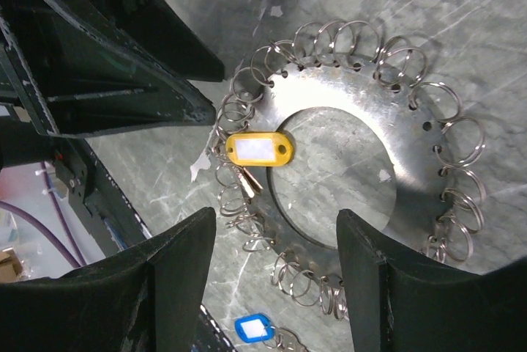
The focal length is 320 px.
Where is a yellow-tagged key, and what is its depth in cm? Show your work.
Position in the image: (255, 148)
Edge pixels: (259, 133), (259, 166)
Size in the image = 166 - 133 = 33 px
True size ≈ 2.1 cm
Depth = focal length × true size / size in the image = 320 × 2.1 / 33 = 20.4 cm
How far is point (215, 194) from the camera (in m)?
0.255
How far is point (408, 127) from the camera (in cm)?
15.2
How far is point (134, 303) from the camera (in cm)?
7.1
